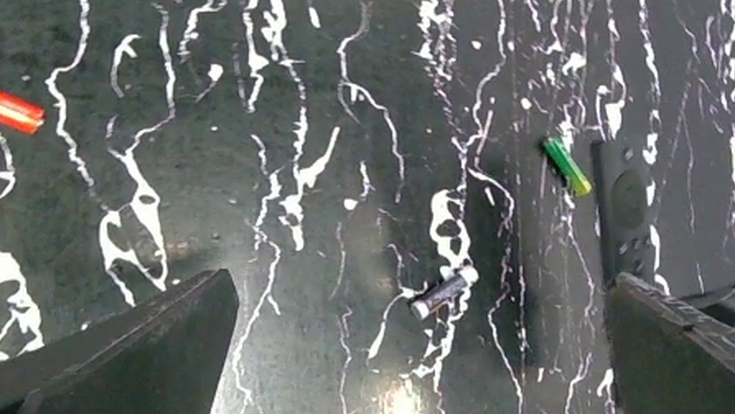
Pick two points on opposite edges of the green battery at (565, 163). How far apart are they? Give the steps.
True span ~ 4.5 cm
Edge pixels: (548, 138), (587, 194)
Span in the image = sqrt((587 - 548)**2 + (194 - 138)**2) = 68 px
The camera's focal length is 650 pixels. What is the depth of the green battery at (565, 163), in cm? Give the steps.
Depth = focal length * true span / span in the image = 650 * 4.5 / 68 = 43.0 cm
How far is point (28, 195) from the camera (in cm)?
25.2
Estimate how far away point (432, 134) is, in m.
0.359
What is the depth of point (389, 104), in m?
0.344
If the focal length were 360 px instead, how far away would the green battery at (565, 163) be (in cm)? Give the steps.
Depth = focal length * true span / span in the image = 360 * 4.5 / 68 = 23.8 cm
